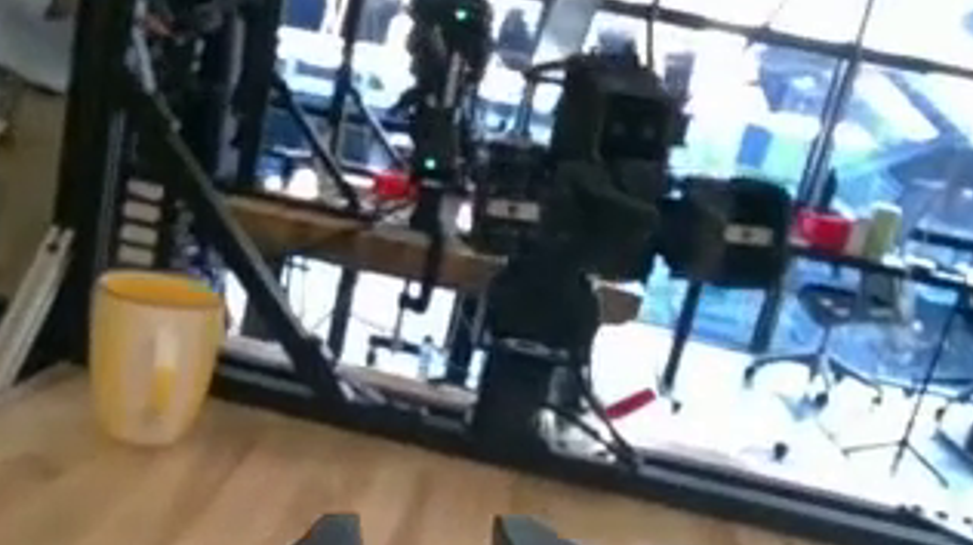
The span of the cup from edge to edge is 3 inches.
The object referred to as the cup is roughly 5 inches long.
